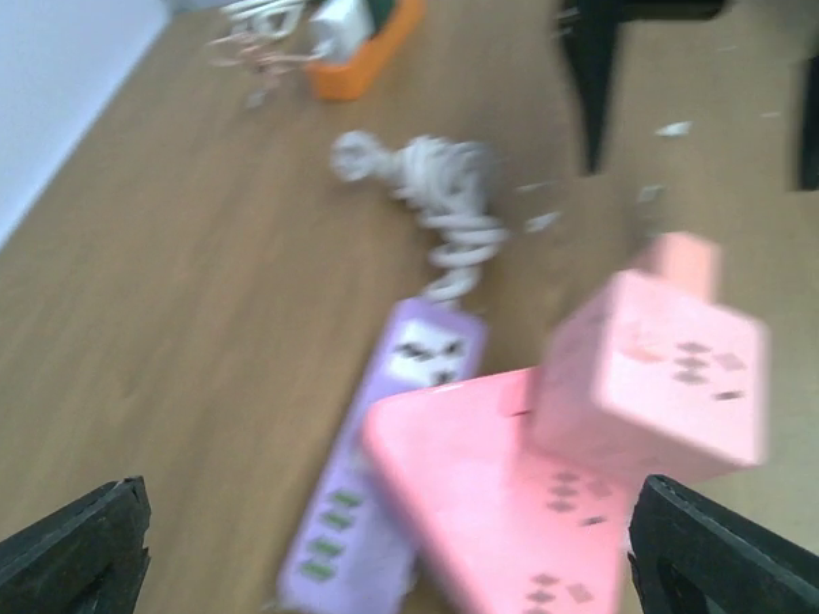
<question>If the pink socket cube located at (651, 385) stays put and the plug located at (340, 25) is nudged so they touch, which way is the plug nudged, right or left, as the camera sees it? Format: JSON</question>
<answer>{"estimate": "right"}</answer>
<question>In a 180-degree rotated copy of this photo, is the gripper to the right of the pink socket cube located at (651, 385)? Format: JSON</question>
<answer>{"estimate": "yes"}</answer>
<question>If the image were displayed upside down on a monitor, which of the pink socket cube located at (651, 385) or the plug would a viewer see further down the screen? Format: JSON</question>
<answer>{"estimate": "the plug"}</answer>
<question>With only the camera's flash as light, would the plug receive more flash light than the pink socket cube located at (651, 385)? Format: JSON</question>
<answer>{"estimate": "no"}</answer>
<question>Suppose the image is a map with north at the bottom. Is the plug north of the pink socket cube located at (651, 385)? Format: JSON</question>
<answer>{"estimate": "no"}</answer>
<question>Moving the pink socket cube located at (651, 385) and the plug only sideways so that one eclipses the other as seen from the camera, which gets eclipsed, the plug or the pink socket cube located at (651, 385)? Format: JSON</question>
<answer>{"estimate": "the plug"}</answer>
